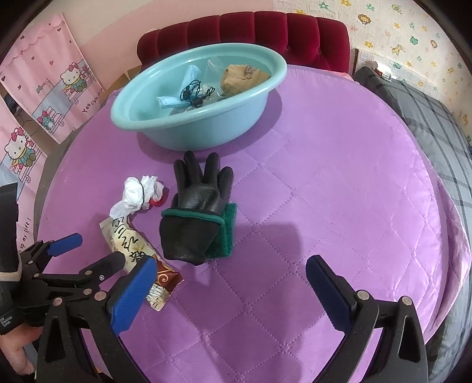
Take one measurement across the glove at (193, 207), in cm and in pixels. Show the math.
Actual size ≈ 6.9 cm
Endpoints: (171, 205), (235, 212)
Apparent size = √((235 − 171)² + (212 − 205)²) = 64 px
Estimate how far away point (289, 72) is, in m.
0.33
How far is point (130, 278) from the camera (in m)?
0.08
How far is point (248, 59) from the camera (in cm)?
24.9
